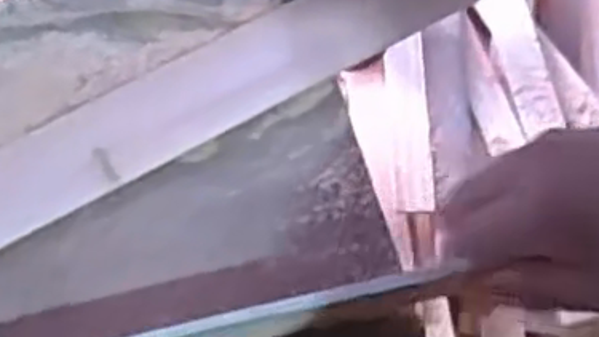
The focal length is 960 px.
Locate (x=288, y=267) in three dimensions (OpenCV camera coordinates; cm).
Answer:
(-0.7, 5.3, 52.6)

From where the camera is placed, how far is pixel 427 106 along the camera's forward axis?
1.387 metres

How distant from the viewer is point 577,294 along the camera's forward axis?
1.517ft

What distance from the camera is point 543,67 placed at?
139.8 centimetres

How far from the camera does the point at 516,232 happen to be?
45.6cm

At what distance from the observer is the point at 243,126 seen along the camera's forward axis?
552mm

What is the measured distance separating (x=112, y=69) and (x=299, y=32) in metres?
0.113

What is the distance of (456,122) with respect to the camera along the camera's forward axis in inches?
54.43

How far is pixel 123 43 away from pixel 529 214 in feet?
0.829

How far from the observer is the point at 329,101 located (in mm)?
562

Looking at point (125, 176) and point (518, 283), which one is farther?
point (125, 176)

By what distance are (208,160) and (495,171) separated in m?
0.166

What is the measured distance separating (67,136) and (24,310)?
0.324 ft

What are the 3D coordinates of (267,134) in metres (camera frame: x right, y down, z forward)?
(-0.019, -0.019, 0.553)

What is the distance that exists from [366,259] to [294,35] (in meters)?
0.138

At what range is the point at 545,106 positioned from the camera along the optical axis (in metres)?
1.390

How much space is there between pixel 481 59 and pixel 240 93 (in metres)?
0.924

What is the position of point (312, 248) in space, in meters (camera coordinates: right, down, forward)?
(0.006, 0.043, 0.529)

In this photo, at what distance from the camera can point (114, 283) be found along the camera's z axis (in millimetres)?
513
